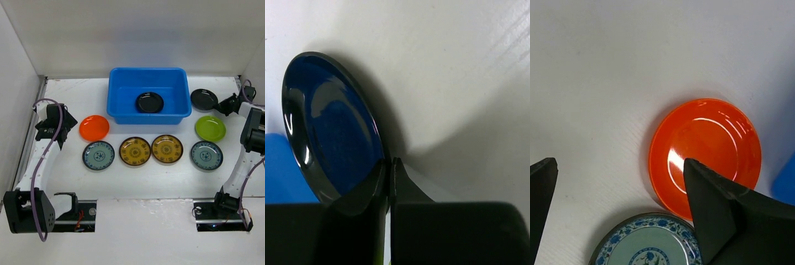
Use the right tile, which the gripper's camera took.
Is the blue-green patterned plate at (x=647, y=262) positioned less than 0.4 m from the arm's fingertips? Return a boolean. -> true
